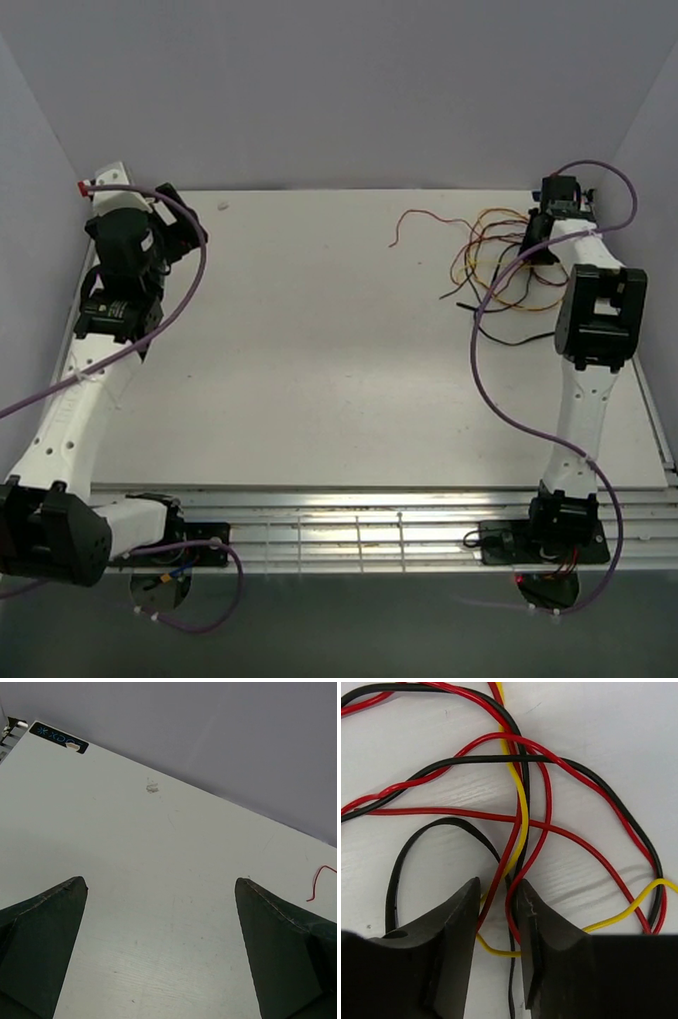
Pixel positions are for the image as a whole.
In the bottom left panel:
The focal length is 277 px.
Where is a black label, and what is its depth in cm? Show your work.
Pixel: (55, 737)
Opposite edges: (32, 726), (86, 749)
Size in pixels = sqrt((86 - 32)^2 + (749 - 726)^2) = 59 px
True size ≈ 11.1 cm
Depth = focal length * true size / size in pixels = 277 * 11.1 / 59 = 52.1 cm
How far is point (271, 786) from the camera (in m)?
0.577
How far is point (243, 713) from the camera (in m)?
0.458
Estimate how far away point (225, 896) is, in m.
0.514
